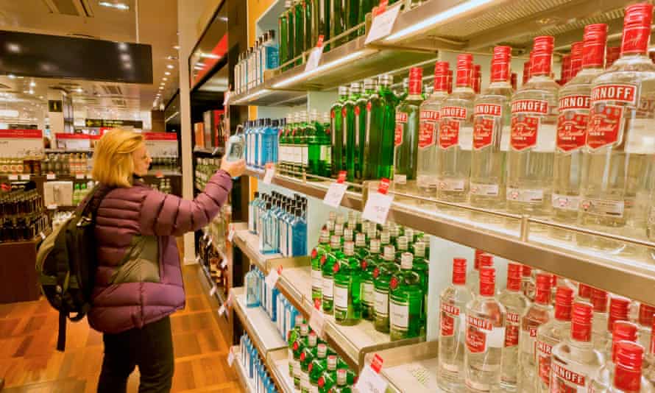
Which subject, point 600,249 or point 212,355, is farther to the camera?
point 212,355

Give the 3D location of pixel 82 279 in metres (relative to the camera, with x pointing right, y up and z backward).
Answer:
(-1.16, -0.39, -2.03)

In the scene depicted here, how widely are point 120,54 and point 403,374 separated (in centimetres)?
609

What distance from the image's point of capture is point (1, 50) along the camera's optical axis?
17.2ft

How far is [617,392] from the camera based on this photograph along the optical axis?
2.08 ft

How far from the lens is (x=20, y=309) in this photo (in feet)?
14.7

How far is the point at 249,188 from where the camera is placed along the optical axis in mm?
3229

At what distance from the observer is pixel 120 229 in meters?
2.05

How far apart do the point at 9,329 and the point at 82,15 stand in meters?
5.17

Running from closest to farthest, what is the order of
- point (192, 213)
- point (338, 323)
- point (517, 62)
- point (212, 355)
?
1. point (517, 62)
2. point (338, 323)
3. point (192, 213)
4. point (212, 355)

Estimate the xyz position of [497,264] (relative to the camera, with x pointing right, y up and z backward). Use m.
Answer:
(0.48, -0.19, -1.22)

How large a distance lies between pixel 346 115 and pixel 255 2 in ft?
6.57

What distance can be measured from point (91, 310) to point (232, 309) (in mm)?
1466

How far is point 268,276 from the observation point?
208cm

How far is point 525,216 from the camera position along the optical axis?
676mm

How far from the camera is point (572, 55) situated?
81 centimetres

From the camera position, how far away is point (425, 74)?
1.56 meters

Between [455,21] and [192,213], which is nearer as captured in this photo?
[455,21]

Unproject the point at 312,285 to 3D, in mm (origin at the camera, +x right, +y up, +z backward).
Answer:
(-59, -348, -1660)

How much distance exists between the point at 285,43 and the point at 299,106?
77 centimetres

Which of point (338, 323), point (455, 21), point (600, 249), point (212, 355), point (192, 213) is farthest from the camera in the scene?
point (212, 355)

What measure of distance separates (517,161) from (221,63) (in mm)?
3825

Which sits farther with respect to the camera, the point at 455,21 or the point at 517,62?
the point at 517,62
